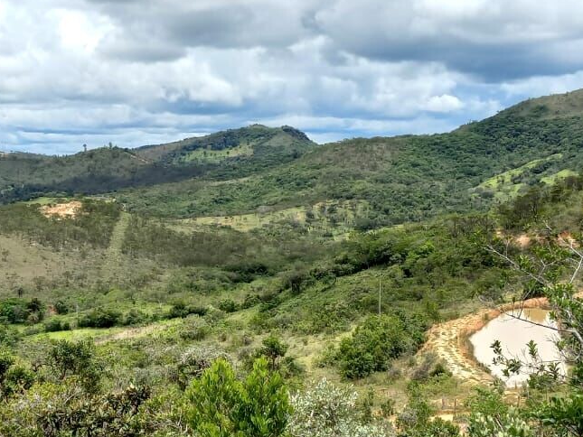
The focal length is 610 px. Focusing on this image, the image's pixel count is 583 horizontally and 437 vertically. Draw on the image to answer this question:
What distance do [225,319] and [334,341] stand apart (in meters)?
22.6

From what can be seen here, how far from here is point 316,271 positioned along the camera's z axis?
2470 inches

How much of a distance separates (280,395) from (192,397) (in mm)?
898

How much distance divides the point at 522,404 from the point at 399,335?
1320 cm

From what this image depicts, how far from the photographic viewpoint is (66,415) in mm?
13009

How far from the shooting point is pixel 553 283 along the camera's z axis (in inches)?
255

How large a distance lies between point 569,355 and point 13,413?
10954mm

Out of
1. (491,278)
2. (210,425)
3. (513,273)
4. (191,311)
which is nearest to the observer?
(210,425)

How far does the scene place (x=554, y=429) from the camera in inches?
235

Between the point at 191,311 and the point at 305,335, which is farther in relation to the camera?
the point at 191,311

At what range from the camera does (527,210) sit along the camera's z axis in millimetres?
38676

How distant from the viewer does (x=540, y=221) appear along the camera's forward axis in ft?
36.0

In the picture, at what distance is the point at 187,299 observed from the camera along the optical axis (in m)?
70.3

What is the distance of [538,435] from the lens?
666 centimetres

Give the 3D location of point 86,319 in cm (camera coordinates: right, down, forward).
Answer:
(-2058, 1025, 5859)

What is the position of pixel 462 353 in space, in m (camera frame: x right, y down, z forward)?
(6.83, 5.65, 25.38)

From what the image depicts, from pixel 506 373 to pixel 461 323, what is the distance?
1966cm

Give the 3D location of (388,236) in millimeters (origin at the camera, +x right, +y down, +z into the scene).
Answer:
(10158, 2279, 67721)

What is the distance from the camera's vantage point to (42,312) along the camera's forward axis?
64508 mm

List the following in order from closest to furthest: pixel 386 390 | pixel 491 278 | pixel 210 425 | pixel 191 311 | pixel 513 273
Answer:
pixel 210 425 < pixel 513 273 < pixel 386 390 < pixel 491 278 < pixel 191 311

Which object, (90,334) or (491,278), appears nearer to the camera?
(491,278)

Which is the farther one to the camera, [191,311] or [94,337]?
[191,311]

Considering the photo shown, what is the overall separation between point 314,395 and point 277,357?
44.0 feet
